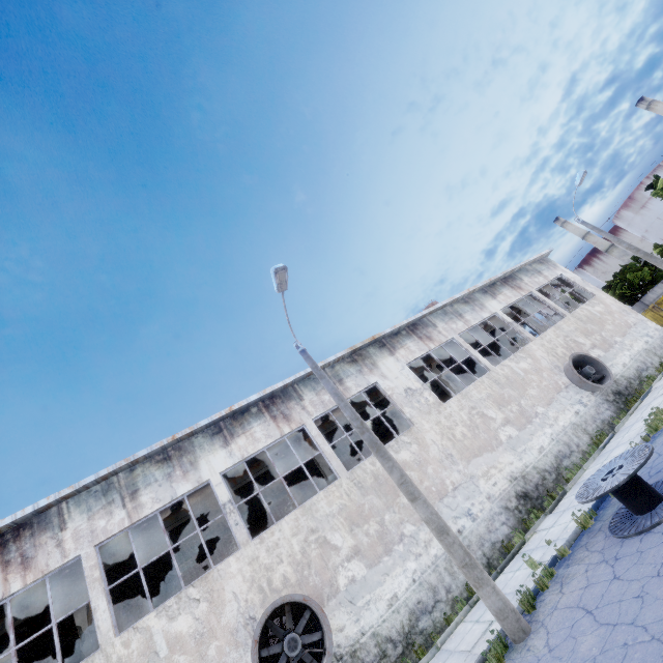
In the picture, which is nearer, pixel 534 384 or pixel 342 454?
pixel 534 384

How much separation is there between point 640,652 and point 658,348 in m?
22.2

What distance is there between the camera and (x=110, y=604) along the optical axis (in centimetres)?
973

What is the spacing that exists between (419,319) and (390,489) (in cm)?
960

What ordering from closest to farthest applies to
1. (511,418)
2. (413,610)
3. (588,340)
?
(413,610) → (511,418) → (588,340)

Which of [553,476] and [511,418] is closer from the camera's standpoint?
[553,476]

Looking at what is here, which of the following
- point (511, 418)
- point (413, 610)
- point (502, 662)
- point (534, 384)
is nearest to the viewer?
point (502, 662)

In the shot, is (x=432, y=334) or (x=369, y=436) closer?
(x=369, y=436)

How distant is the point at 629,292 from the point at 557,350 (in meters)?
34.0

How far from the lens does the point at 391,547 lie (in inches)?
450

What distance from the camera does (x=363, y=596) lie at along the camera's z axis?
10.5 m

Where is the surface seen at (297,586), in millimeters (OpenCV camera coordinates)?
(-1057, 8016, 10406)

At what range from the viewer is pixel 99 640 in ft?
29.9

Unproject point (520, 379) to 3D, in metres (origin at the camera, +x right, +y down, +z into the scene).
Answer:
(9.74, 2.48, 17.08)

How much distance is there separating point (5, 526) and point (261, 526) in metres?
17.3

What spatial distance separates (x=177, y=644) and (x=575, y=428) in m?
17.4

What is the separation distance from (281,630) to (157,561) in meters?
15.7

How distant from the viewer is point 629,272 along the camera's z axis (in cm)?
4119

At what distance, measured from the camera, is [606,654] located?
487cm

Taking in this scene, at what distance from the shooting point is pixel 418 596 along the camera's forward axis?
10625 mm

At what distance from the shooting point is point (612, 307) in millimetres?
22203

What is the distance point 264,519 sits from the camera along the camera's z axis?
27562 millimetres

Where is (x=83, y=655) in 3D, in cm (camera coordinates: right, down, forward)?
(-816, 1065, 1091)
